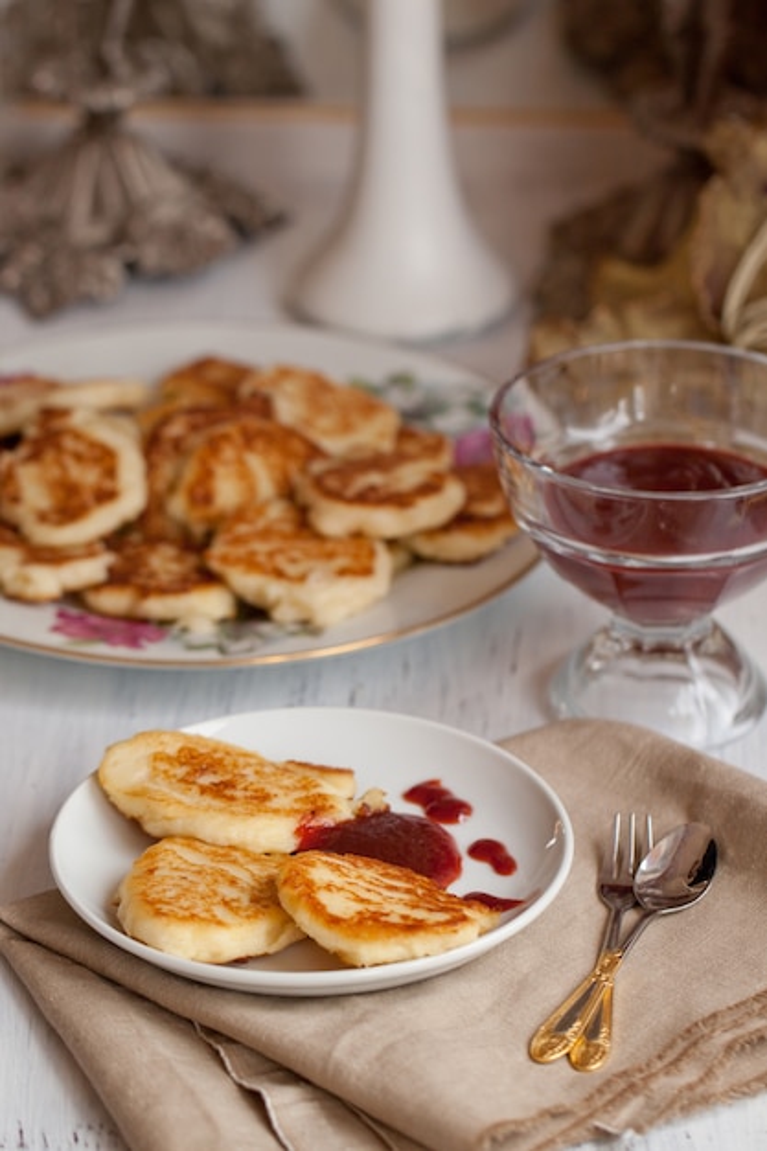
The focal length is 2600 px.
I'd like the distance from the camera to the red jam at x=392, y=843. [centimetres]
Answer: 90.9
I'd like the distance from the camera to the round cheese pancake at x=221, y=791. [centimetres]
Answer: 90.8
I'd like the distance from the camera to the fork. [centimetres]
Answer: 84.8
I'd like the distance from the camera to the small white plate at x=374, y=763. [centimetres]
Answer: 96.3
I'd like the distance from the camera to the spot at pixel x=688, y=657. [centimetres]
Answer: 104.6
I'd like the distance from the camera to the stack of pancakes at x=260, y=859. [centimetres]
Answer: 88.3
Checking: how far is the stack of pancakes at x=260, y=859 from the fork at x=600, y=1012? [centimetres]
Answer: 12.7
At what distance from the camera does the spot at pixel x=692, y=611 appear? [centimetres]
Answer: 101.8
